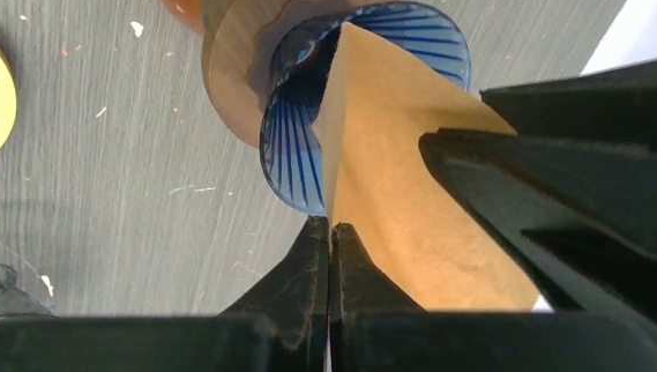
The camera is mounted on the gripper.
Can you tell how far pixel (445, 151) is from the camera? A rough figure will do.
The camera is 5 in from pixel (445, 151).
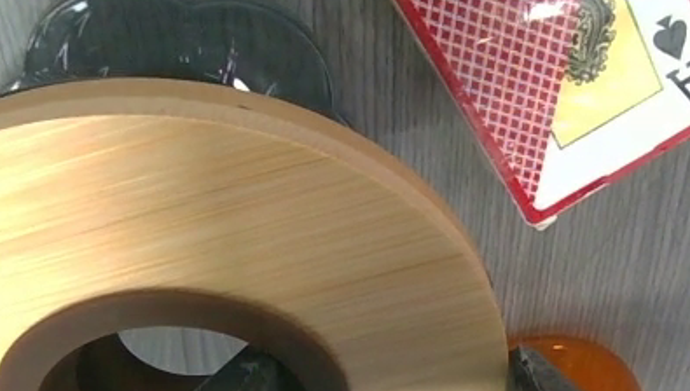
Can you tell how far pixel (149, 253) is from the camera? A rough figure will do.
The camera is 5 in from pixel (149, 253).
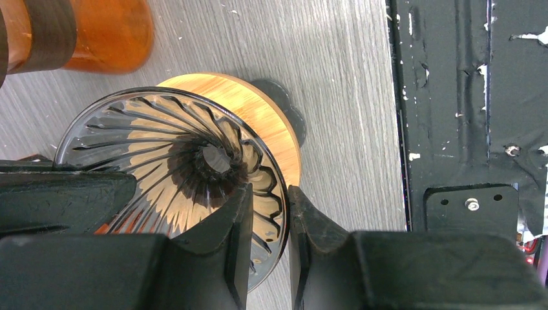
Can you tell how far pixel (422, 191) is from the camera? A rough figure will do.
The camera is 10 in from pixel (422, 191).
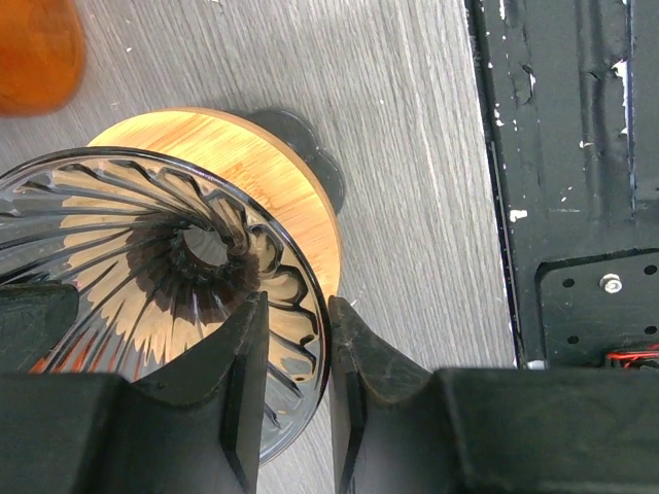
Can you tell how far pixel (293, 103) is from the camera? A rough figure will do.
The camera is 9 in from pixel (293, 103).
